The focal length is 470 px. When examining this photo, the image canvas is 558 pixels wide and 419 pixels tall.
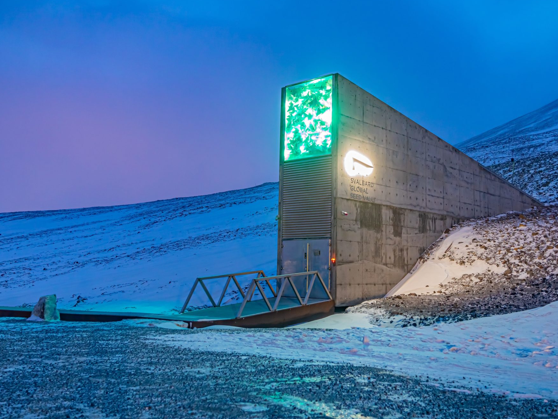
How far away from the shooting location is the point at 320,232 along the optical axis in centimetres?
1248

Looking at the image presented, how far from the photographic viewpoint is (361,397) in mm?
4312

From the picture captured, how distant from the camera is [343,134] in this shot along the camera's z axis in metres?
12.7

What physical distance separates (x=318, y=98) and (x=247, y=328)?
656 centimetres

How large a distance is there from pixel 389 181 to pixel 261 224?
14.5 meters

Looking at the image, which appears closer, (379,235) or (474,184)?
(379,235)

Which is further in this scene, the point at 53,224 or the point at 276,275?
the point at 53,224

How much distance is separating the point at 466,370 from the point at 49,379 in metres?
4.99

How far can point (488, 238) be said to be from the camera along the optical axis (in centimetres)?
1579

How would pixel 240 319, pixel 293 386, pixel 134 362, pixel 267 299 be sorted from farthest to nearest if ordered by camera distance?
pixel 267 299 > pixel 240 319 > pixel 134 362 > pixel 293 386

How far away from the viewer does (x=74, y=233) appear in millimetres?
37593

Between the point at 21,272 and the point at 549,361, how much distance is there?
25147 mm

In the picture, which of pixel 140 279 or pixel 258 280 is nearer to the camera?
pixel 258 280

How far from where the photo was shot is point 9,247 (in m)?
34.8

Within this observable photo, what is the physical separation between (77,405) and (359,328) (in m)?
7.38

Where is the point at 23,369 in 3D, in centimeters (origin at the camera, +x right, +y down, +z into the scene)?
(-268, 168, 507)

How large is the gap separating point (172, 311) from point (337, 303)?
447cm

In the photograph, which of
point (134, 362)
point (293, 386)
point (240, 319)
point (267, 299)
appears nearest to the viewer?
point (293, 386)

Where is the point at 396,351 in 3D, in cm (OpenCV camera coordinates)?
(190, 230, 755)

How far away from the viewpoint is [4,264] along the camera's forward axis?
27937 millimetres

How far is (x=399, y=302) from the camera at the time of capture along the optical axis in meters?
12.7

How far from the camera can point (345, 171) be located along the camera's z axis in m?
12.7

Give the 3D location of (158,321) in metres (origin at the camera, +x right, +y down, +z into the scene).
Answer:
(-2.49, 2.31, 9.84)
